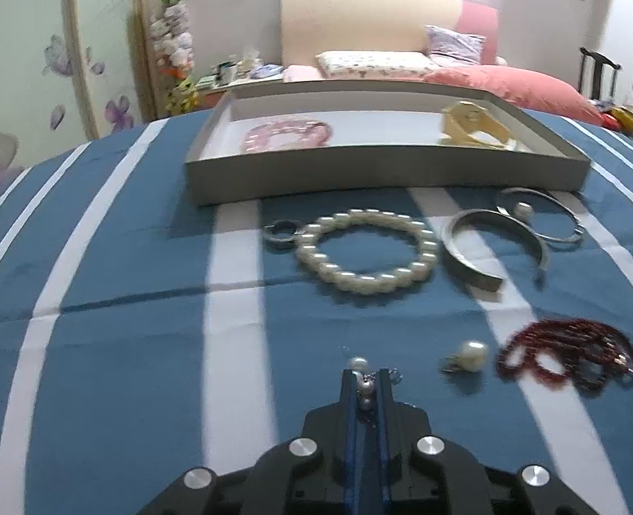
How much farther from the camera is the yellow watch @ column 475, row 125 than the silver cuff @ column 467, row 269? about 126 mm
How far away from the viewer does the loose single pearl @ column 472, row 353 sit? about 120 mm
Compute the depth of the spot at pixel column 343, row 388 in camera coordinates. about 102 mm
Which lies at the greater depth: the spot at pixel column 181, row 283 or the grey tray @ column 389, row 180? the grey tray @ column 389, row 180
